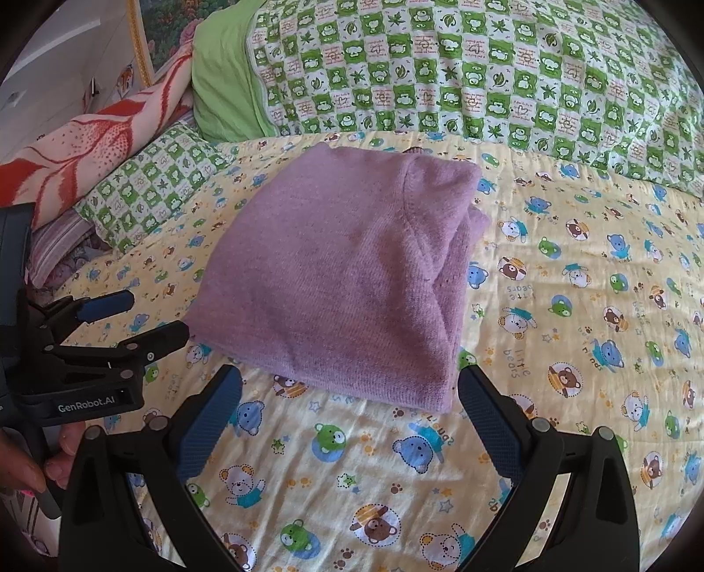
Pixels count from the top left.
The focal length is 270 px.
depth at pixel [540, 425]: 6.2 cm
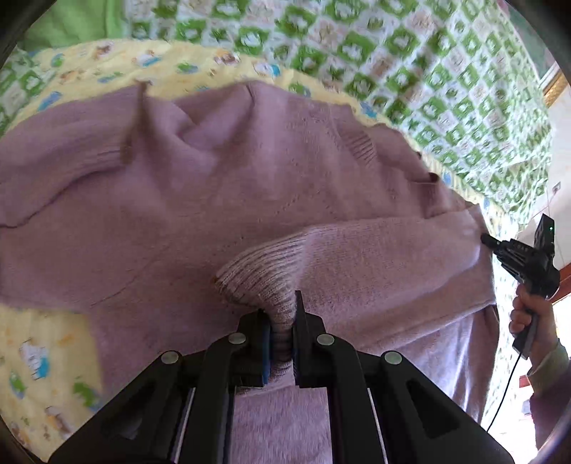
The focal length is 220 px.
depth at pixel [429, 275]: 18.6 cm
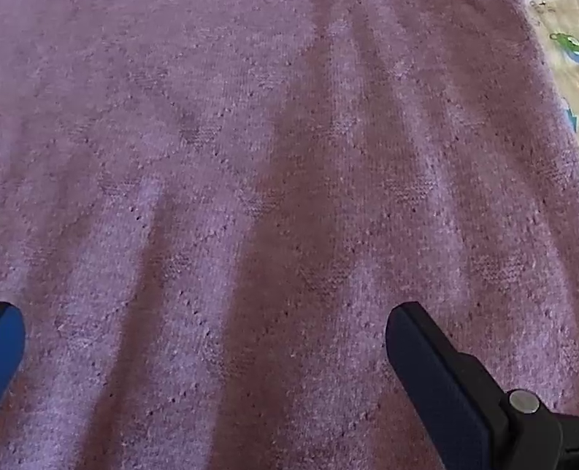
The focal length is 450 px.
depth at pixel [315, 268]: 18.6 cm
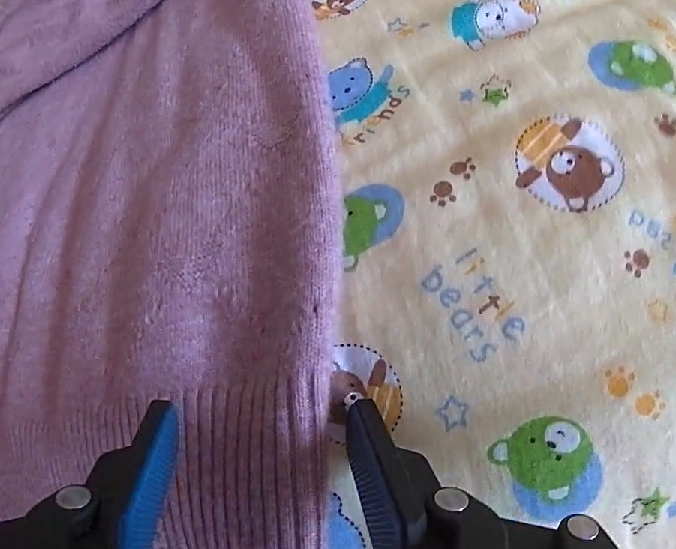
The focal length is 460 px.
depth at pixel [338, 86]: 16.2 cm
